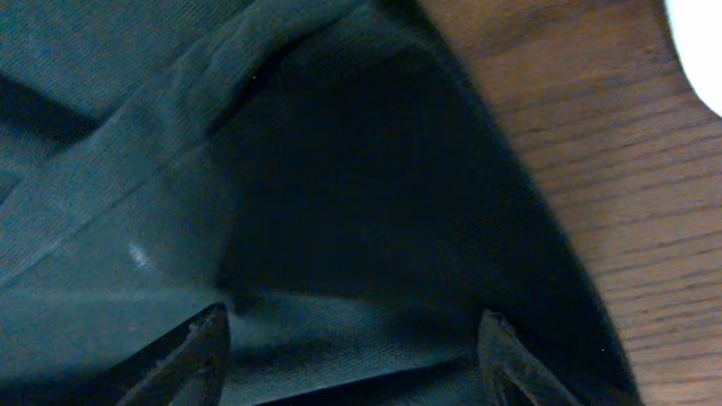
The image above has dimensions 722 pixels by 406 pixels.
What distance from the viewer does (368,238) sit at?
9.4cm

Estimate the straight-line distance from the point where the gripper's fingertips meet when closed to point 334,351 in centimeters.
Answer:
1.3

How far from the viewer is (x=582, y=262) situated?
0.289 ft

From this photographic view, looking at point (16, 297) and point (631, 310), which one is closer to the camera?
point (631, 310)

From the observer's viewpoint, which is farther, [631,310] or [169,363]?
[631,310]

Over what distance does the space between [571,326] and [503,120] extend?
2.14 inches

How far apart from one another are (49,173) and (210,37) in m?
0.063

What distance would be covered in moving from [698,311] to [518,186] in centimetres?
5.3

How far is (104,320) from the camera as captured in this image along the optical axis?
0.116 metres

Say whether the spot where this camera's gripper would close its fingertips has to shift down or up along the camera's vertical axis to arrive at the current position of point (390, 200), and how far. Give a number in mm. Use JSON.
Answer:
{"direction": "up", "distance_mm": 35}

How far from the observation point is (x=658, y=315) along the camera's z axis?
88 millimetres

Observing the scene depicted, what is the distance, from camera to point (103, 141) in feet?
0.322

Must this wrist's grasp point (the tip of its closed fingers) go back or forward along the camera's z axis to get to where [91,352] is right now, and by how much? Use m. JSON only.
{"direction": "forward", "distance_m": 0.025}

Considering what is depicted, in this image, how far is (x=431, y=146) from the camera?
8.6 centimetres

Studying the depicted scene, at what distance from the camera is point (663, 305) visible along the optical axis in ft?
0.286

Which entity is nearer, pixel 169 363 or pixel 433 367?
pixel 169 363

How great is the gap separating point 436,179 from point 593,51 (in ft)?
0.141

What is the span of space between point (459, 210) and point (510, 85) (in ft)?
0.100

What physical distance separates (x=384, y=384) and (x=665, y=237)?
0.079m

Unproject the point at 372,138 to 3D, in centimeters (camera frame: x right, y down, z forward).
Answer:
(0.4, -1.5, 8.8)

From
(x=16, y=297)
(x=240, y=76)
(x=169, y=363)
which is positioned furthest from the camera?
(x=16, y=297)

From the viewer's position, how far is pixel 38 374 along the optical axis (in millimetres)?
124

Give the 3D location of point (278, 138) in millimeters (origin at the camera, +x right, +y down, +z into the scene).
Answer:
(-20, -16, 92)

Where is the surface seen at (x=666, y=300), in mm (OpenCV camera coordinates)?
(74, 24, 87)

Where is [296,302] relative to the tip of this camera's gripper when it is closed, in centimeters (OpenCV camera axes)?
(-1.7, -0.7, 0.7)

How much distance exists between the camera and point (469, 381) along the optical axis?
9.9 cm

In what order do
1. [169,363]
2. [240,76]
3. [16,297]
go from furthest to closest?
1. [16,297]
2. [240,76]
3. [169,363]
